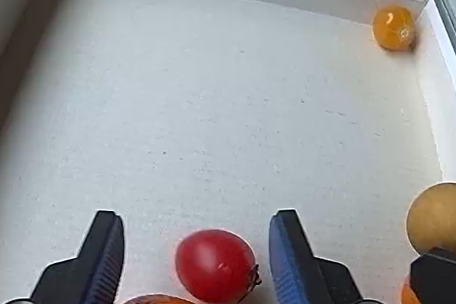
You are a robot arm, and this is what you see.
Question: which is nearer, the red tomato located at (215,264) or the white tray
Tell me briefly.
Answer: That's the red tomato.

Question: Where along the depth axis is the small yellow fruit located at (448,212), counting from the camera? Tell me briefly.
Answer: Roughly 13.1 cm.

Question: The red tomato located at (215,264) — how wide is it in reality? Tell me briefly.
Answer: Somewhere near 2.4 cm.

